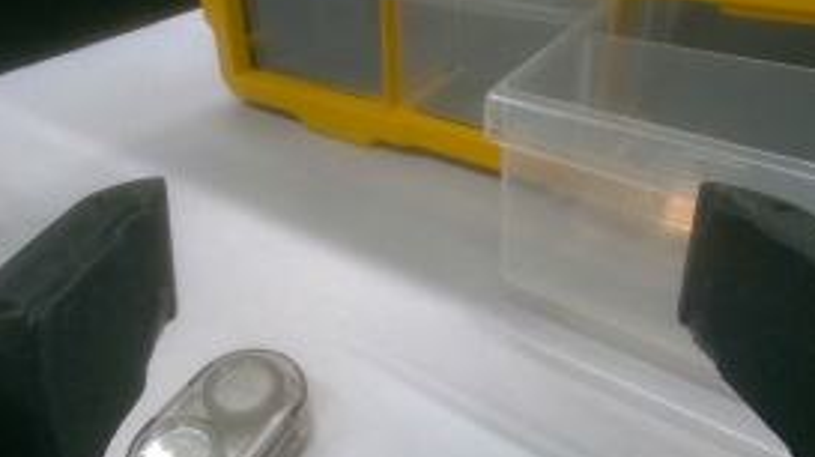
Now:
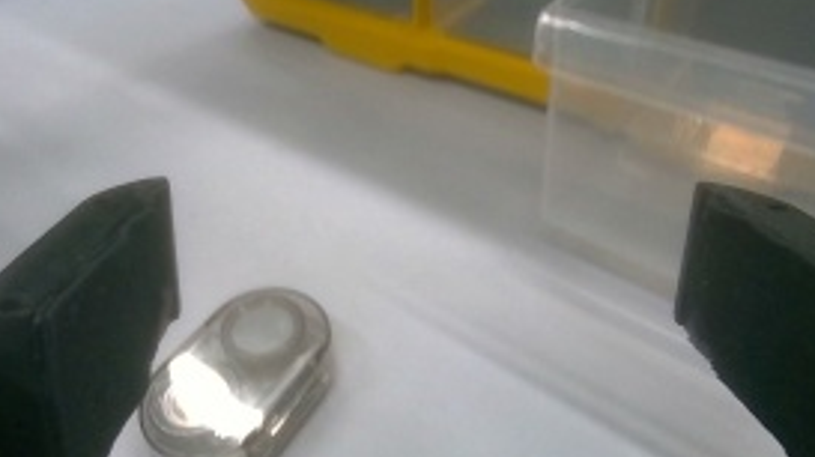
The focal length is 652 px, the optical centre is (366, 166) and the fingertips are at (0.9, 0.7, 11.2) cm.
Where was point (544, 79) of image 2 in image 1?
[497, 151]
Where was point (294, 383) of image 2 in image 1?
[271, 438]
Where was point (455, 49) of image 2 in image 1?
[423, 125]
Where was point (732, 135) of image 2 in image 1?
[677, 201]
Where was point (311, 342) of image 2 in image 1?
[289, 398]
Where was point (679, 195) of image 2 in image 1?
[632, 254]
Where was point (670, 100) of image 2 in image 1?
[616, 169]
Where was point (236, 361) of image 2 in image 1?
[217, 418]
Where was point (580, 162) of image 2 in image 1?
[538, 227]
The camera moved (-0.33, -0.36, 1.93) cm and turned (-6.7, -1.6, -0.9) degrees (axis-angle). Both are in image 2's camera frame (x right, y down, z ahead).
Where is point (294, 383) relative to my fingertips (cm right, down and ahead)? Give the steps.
Match in image 1: (271, 438)
Lens distortion: small
Without the rotation = (271, 438) rotated by (6.7, 1.6, 0.9) degrees = (289, 350)
Disparity in y = 350 - 383 = -33 px
Pixels from centre = 350 - 166 = 184 px
Depth = (focal length * move down - pixels from centre * move ahead) / disparity = (652 * (-0.36) - 184 * 1.93) / (-33) = (-234.72 - 355.12) / (-33) = -589.84 / (-33) = 17.9 cm
Right of the camera = (x - centre x) * depth / focal length = (294 - 366) * 17.9 / 652 = -2.0 cm
Down from the camera = (y - centre y) * depth / focal length = (383 - 166) * 17.9 / 652 = 6.0 cm
Offset = (right, down, depth) - fingertips = (-2.0, 6.0, 17.9) - (0.9, 0.7, 11.2) = (-2.9, 5.3, 6.7) cm
If I closed now, would that point be between the fingertips? no
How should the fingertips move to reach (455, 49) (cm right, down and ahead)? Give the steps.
Match in image 1: (423, 125)
Lens distortion: small
Without the rotation = (423, 125) rotated by (6.7, 1.6, 0.9) degrees = (444, 48)
Disparity in x = 444 - 455 = -11 px
Pixels from centre = 444 - 366 = 78 px
Depth = (focal length * move right - pixels from centre * move ahead) / disparity = (652 * (-0.33) - 78 * 1.93) / (-11) = (-215.16 - 150.54) / (-11) = -365.7 / (-11) = 33.2 cm
Right of the camera = (x - centre x) * depth / focal length = (455 - 366) * 33.2 / 652 = 4.5 cm
Down from the camera = (y - centre y) * depth / focal length = (49 - 166) * 33.2 / 652 = -6.0 cm
Offset = (right, down, depth) - fingertips = (4.5, -6.0, 33.2) - (0.9, 0.7, 11.2) = (3.6, -6.7, 22.0) cm
If I closed now, would that point be between the fingertips? no
